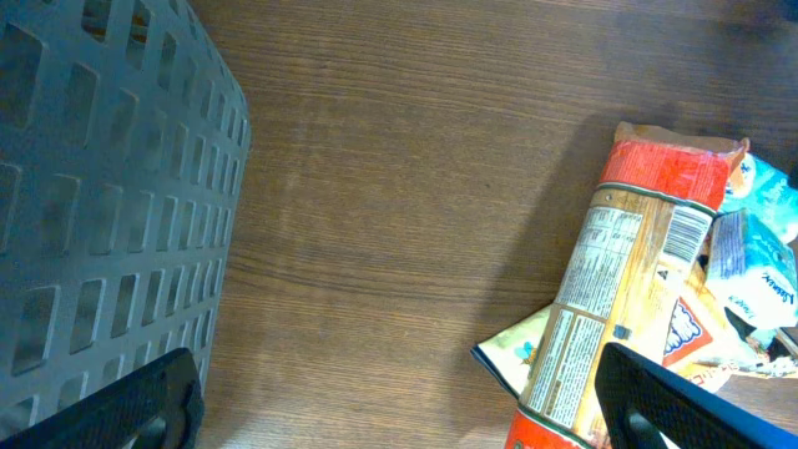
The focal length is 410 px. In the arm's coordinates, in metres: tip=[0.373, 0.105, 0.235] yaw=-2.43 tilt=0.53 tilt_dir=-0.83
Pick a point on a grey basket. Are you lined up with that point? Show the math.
Grey basket: pixel (126, 124)
Where the gripper would land: (403, 287)
Gap right in the image ≈ -0.113 m
Gap up in the image ≈ 0.079 m
Image right, in the arm's axes = (cos(yaw), sin(yaw)) = (cos(-2.43), sin(-2.43)) = (-0.757, -0.653)
Image up, in the arm's axes = (-sin(yaw), cos(yaw)) = (0.653, -0.757)
Move = gap right × image right + gap up × image up = -0.113 × (-0.757, -0.653) + 0.079 × (0.653, -0.757) = (0.137, 0.014) m
Target = tip + move = (0.373, 0.105) + (0.137, 0.014) = (0.510, 0.119) m
Length of the move = √(0.137² + 0.014²) = 0.138 m
Lined up (within 0.02 m)? 0.138 ≥ 0.02, so no
